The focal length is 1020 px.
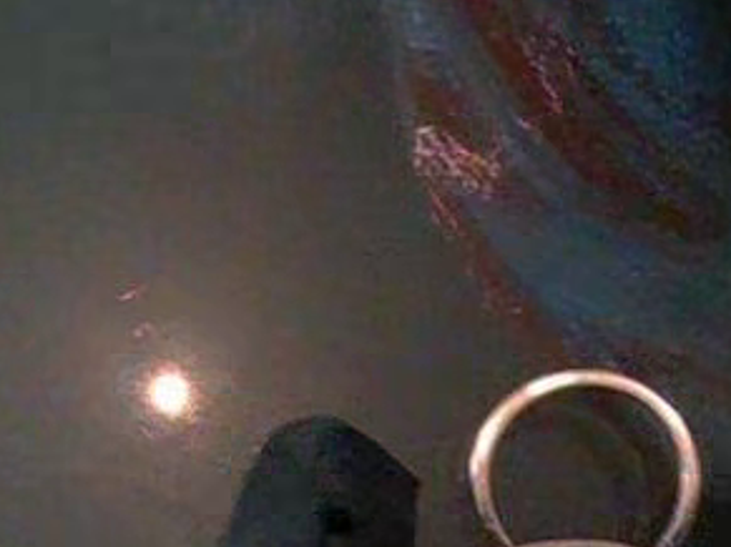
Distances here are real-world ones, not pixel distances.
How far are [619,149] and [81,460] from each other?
76mm

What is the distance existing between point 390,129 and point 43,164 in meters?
0.04

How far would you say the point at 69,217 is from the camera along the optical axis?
0.14 metres

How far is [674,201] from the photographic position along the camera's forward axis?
126 mm

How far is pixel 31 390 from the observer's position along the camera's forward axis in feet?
0.42

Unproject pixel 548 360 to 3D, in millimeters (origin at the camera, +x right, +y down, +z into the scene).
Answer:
(22, 10, 119)

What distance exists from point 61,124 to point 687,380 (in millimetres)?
86

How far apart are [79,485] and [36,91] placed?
52 millimetres

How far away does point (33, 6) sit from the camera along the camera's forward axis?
0.467 feet

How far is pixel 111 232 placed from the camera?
0.14 metres

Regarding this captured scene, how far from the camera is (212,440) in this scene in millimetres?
123

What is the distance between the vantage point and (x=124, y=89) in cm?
14.1

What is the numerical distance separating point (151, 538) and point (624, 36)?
0.09m

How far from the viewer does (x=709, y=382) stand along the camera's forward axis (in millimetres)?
116

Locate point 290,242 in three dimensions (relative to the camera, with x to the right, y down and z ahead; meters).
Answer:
(-0.009, -0.004, 0.132)

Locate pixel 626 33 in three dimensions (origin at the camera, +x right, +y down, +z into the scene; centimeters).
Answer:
(3.5, -3.2, 13.5)

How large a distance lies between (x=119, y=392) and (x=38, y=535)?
19 millimetres

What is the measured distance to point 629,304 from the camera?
4.76 inches
